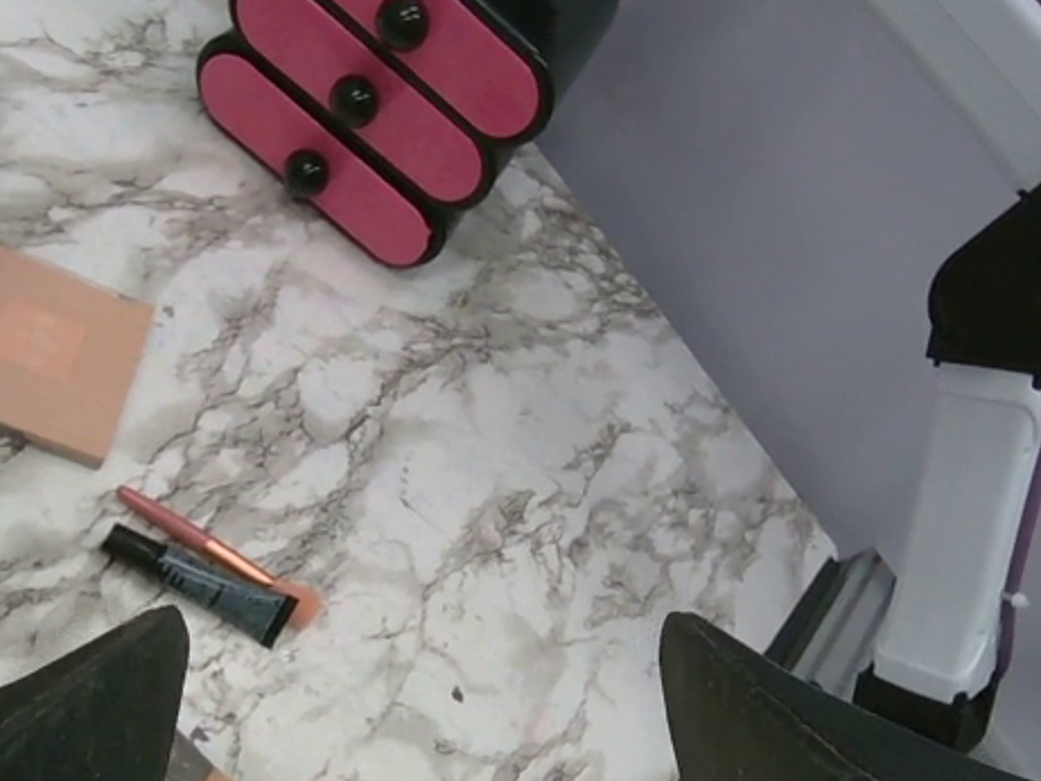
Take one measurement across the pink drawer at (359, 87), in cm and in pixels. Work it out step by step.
Actual size: about 4.3 cm
Edges: (335, 115), (383, 62)
Apparent size = sqrt((383 - 335)^2 + (115 - 62)^2) = 72 px
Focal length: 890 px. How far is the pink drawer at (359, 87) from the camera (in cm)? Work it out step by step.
Depth = focal length * actual size / apparent size = 890 * 4.3 / 72 = 53.2 cm
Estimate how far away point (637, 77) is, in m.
0.78
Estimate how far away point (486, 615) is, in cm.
54.7
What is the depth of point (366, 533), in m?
0.52
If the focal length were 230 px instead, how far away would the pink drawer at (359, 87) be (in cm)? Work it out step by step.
Depth = focal length * actual size / apparent size = 230 * 4.3 / 72 = 13.7 cm
